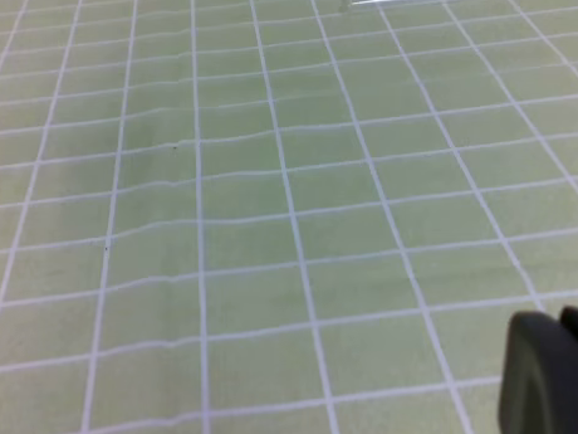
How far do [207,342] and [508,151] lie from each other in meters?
0.205

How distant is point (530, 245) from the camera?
0.361 meters

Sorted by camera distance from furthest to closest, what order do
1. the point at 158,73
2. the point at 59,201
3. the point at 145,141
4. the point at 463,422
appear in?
1. the point at 158,73
2. the point at 145,141
3. the point at 59,201
4. the point at 463,422

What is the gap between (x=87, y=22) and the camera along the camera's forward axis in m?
0.604

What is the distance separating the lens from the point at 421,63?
1.681ft

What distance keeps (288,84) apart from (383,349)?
0.237 m

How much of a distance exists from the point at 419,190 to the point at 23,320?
0.672 feet

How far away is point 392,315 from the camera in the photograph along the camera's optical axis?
330mm

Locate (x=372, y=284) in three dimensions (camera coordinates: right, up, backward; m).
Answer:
(0.038, -0.031, -0.346)

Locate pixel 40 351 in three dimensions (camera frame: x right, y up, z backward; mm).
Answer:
(-106, -57, -324)

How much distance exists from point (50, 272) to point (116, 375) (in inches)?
3.11

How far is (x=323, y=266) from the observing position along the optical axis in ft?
1.174

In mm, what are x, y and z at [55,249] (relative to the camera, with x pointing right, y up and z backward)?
(-116, -16, -378)

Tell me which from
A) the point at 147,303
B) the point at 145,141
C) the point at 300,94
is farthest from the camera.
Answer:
the point at 300,94

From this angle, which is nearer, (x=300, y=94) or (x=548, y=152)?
(x=548, y=152)

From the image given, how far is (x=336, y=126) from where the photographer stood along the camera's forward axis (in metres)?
0.456

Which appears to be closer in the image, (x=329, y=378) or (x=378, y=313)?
(x=329, y=378)

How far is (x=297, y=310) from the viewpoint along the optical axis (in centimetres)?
33.6

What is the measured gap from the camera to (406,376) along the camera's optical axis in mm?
303

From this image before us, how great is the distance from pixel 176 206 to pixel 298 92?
0.443 feet

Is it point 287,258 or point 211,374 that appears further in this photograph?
point 287,258

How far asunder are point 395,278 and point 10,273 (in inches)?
7.20

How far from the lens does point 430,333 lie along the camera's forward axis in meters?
0.321
